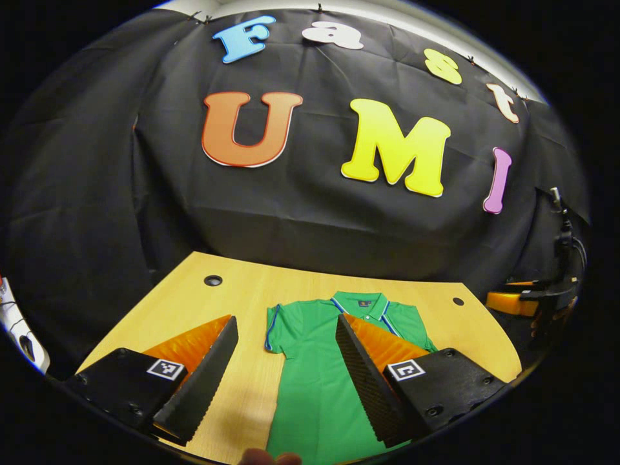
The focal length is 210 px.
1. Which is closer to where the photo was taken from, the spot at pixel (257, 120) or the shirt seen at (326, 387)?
shirt seen at (326, 387)
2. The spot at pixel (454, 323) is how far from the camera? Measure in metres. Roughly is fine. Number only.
0.44
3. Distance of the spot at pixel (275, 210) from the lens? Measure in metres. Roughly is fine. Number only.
0.58
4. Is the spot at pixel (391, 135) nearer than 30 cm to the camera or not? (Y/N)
N.
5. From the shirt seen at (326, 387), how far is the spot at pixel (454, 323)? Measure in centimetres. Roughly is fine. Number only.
44
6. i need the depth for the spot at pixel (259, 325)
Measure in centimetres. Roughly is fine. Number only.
38
